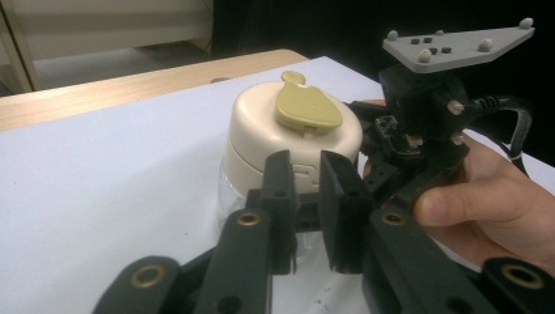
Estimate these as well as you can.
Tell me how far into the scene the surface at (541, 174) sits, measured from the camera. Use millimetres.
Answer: 402mm
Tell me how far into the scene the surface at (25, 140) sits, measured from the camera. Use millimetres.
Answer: 255mm
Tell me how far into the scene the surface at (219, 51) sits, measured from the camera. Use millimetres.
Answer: 1653mm
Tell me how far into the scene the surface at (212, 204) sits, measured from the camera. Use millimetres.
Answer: 246mm
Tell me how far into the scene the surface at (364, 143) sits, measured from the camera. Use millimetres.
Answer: 194mm
